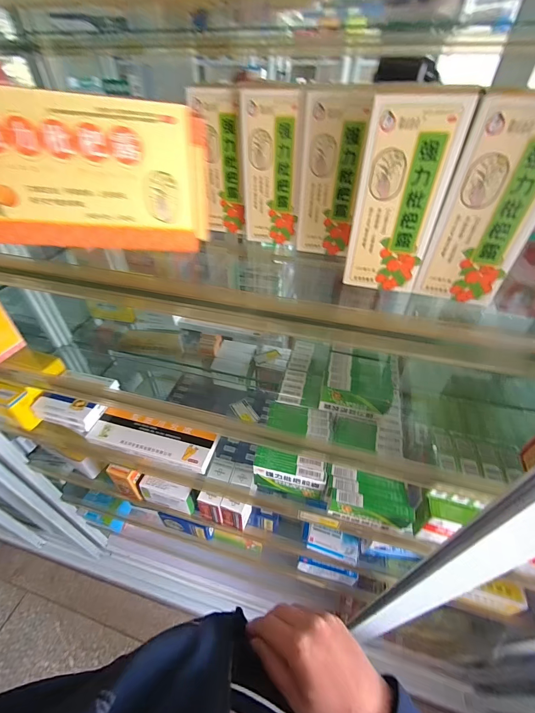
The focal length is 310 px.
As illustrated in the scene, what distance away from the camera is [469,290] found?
27.8 cm

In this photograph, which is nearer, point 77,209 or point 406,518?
point 77,209

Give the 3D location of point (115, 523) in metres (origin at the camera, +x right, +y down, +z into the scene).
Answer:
(-0.504, 0.552, 1.014)

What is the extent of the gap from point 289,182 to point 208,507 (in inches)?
25.07

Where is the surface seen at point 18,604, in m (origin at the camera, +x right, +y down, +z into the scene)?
(-0.908, 0.905, 1.116)

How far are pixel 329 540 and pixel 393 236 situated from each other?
2.072 feet

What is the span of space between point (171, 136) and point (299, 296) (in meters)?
1.171

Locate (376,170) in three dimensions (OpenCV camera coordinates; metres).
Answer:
(0.087, -0.148, 0.245)

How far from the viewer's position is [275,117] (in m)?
0.304

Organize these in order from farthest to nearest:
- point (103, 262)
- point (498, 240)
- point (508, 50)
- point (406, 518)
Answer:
point (103, 262) > point (508, 50) > point (406, 518) > point (498, 240)

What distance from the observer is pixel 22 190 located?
20.8 cm

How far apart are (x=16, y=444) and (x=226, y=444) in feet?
1.765

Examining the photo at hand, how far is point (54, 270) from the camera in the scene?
788mm

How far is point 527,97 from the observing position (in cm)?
19.4

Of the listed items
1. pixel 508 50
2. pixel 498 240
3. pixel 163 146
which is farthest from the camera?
pixel 508 50

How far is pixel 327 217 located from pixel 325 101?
0.100m

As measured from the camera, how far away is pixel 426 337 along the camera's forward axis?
816 mm

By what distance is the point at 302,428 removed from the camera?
576 millimetres

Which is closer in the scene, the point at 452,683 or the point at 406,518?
the point at 406,518

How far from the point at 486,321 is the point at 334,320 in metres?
0.400

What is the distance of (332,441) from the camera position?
0.561 m

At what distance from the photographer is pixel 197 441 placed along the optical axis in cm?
60.8
